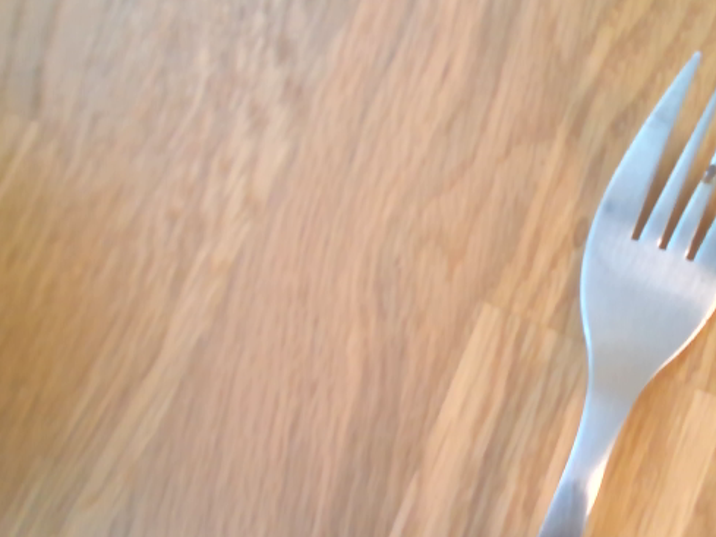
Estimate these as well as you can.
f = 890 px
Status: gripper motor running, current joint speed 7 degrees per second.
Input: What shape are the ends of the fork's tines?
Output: They narrow to points.
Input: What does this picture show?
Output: A metal fork lies on a wooden surface, partly cut off by the right edge of the picture.
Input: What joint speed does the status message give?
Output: 7 degrees per second
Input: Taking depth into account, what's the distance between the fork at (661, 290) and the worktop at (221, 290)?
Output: My estimate is 9 cm.
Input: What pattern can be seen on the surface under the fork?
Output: Streaky wood grain
